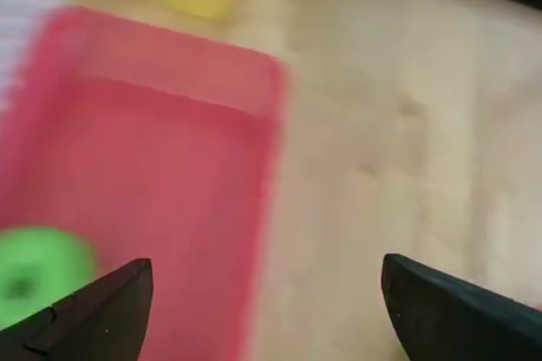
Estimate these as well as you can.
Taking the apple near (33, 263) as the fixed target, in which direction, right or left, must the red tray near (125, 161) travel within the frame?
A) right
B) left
B
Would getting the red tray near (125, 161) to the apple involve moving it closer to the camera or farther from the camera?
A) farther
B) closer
B
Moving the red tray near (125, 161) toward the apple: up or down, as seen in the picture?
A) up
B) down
B
